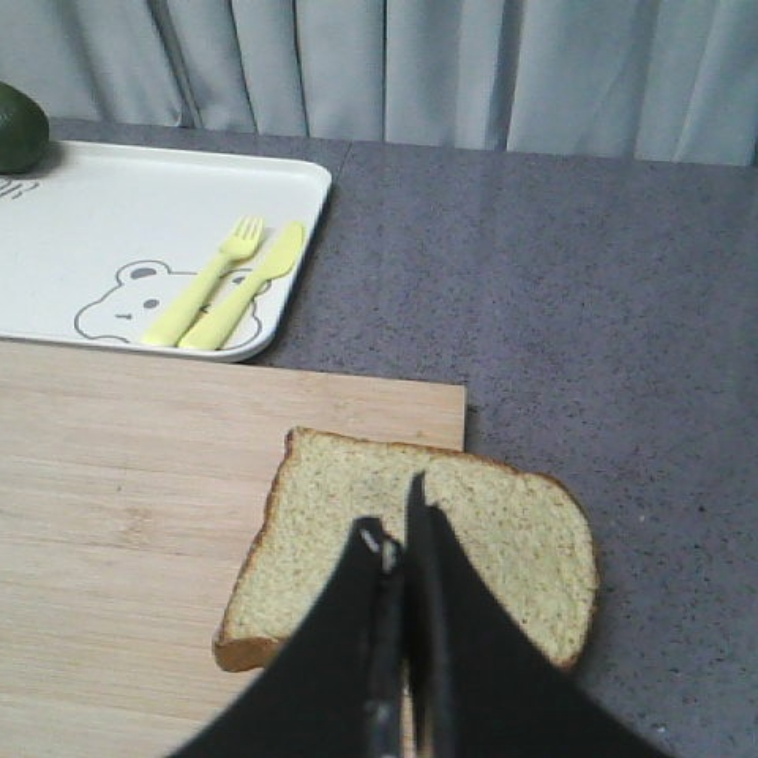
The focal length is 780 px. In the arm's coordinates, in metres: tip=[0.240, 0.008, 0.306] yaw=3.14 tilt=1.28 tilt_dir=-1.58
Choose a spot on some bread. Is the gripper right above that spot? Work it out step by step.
Bread: at (520, 525)
Where the gripper would land: below the image
Error right in the image ~ 0.053 m
Error up in the image ~ 0.151 m
Image right, in the arm's axes = (cos(yaw), sin(yaw)) = (cos(3.14), sin(3.14)) = (-1.000, 0.002)
Image up, in the arm's axes = (-sin(yaw), cos(yaw)) = (-0.002, -1.000)
Move = error right * image right + error up * image up = 0.053 * (-1.000, 0.002) + 0.151 * (-0.002, -1.000) = (-0.053, -0.151) m
Goal = tip + move = (0.240, 0.008) + (-0.053, -0.151) = (0.187, -0.143) m
Length of the move = sqrt((-0.053)**2 + (-0.151)**2) = 0.160 m
Lined up (within 0.02 m)? 0.160 >= 0.02, so no
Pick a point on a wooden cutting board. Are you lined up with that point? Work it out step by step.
Wooden cutting board: at (73, 521)
Where the gripper would land: below the image
Error right in the image ~ -0.145 m
Error up in the image ~ 0.163 m
Image right, in the arm's axes = (cos(yaw), sin(yaw)) = (cos(3.14), sin(3.14)) = (-1.000, 0.002)
Image up, in the arm's axes = (-sin(yaw), cos(yaw)) = (-0.002, -1.000)
Move = error right * image right + error up * image up = -0.145 * (-1.000, 0.002) + 0.163 * (-0.002, -1.000) = (0.145, -0.163) m
Goal = tip + move = (0.240, 0.008) + (0.145, -0.163) = (0.385, -0.155) m
Length of the move = sqrt(0.145**2 + (-0.163)**2) = 0.218 m
Lined up (within 0.02 m)? 0.218 >= 0.02, so no
